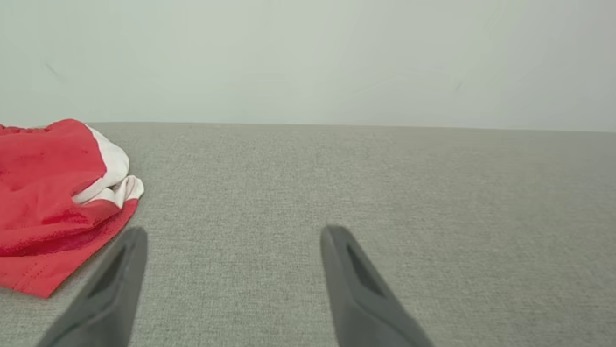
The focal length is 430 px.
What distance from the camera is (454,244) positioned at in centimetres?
28.7

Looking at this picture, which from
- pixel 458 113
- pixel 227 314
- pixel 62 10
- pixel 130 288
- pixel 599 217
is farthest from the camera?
pixel 458 113

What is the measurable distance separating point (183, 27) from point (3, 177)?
1.157 feet

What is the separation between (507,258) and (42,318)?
0.28 meters

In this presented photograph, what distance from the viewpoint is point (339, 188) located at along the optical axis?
338mm

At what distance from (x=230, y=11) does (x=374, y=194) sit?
377 mm

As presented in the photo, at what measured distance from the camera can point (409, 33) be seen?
2.054 feet

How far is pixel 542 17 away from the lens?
0.64 m

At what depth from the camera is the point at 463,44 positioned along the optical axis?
0.64 m

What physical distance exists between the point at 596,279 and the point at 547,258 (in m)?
0.03

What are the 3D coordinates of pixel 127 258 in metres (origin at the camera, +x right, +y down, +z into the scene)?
(-0.040, 0.018, 0.088)

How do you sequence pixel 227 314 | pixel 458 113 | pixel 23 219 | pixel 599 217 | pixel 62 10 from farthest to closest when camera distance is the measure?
pixel 458 113 → pixel 62 10 → pixel 599 217 → pixel 23 219 → pixel 227 314

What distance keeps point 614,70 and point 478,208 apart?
1.600 feet

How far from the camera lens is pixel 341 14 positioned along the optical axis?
606mm

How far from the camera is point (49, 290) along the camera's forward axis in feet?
0.70

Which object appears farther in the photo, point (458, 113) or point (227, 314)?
point (458, 113)

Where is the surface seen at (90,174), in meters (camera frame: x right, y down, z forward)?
(-0.164, -0.001, 0.303)

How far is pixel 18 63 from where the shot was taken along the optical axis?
57.7cm

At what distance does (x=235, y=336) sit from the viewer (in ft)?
0.68

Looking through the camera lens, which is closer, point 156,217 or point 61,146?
point 156,217

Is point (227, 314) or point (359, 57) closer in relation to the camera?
point (227, 314)

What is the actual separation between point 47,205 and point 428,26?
536mm

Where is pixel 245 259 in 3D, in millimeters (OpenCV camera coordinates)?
(-38, 53, 257)
